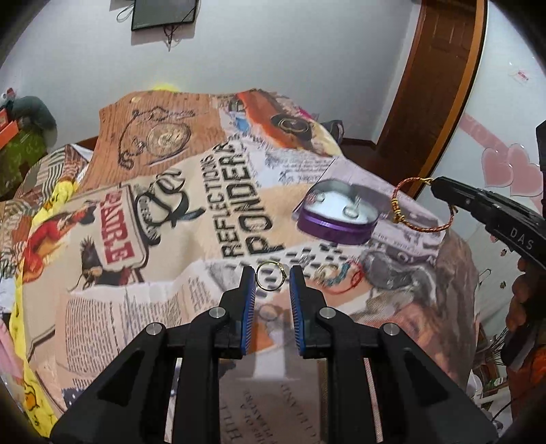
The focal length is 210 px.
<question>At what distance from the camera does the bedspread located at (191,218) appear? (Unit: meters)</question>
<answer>0.238</answer>
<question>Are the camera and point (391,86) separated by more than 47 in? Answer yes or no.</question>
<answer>yes</answer>
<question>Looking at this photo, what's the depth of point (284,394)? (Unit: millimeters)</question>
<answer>108</answer>
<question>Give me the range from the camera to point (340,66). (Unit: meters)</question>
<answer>1.322</answer>
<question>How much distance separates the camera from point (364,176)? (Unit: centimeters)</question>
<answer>36.9</answer>
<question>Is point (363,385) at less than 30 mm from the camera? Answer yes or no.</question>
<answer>no</answer>
